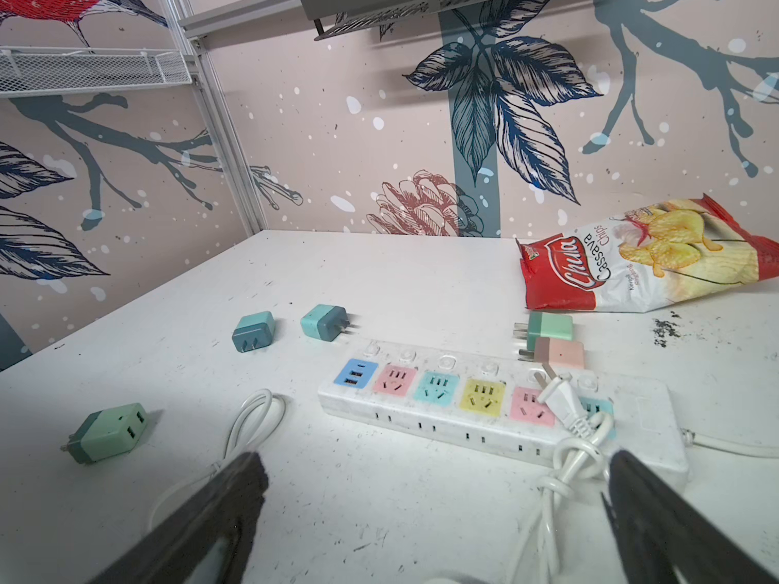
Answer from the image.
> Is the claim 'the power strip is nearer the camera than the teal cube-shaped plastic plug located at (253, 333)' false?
no
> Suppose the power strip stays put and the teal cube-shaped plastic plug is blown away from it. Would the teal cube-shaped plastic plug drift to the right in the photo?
no
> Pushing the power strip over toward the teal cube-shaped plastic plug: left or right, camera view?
left
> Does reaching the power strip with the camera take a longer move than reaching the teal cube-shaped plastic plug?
no
